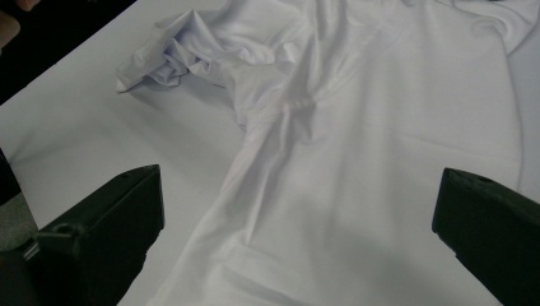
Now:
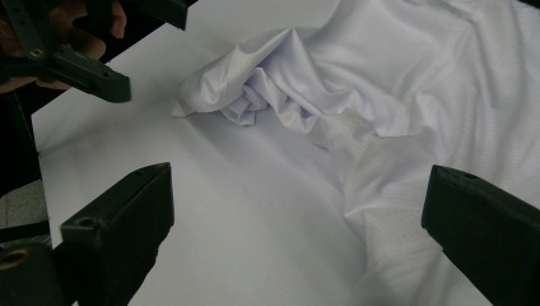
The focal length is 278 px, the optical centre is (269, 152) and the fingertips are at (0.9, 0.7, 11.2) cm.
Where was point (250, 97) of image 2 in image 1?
[172, 64]
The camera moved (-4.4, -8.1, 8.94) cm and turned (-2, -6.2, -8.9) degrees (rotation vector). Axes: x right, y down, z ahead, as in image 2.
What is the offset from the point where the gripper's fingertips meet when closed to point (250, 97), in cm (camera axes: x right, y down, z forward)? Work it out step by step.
Same point in image 1: (172, 64)
Lens distortion: small
Without the rotation = (172, 64) rotated by (2, 6.2, 8.9) degrees = (219, 44)
Parallax in y = 44 - 97 = -53 px
Pixels from centre = 44 - 152 = -108 px
Depth = (focal length * move down - pixels from centre * move ahead) / parallax = (278 * (-8.1) - (-108) * 8.94) / (-53) = (-2251.8 - (-965.52)) / (-53) = -1286.28 / (-53) = 24.3 cm
Right of the camera = (x - centre x) * depth / focal length = (250 - 269) * 24.3 / 278 = -1.7 cm
Down from the camera = (y - centre y) * depth / focal length = (97 - 152) * 24.3 / 278 = -4.8 cm
Offset = (right, down, depth) - fingertips = (-1.7, -4.8, 24.3) - (0.9, 0.7, 11.2) = (-2.6, -5.5, 13.1) cm
Between the fingers? no
